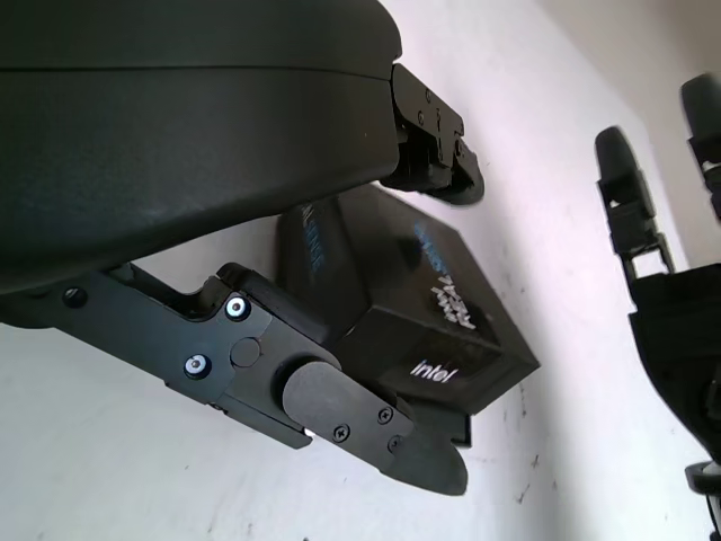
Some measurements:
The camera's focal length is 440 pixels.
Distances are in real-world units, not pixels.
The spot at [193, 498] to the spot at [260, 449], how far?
Close to 3 cm.
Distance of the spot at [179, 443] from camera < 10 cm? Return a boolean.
False
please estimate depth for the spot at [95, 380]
Around 14 cm.
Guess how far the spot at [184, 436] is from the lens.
It's 15 cm away.
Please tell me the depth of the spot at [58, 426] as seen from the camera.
Roughly 13 cm from the viewpoint.
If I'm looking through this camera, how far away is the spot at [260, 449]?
16 cm from the camera.
